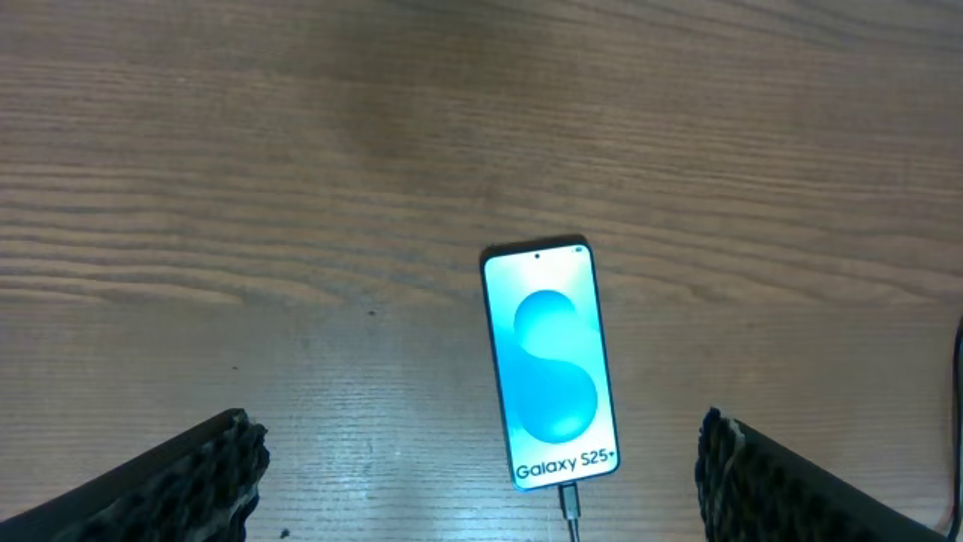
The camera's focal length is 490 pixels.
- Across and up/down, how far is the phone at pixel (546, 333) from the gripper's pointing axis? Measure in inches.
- Right by 1.6 inches and down by 4.1 inches.
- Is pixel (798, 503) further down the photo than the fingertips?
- Yes.
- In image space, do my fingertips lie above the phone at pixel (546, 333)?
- No.
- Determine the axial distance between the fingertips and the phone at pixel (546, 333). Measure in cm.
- Approximately 19.9 centimeters.
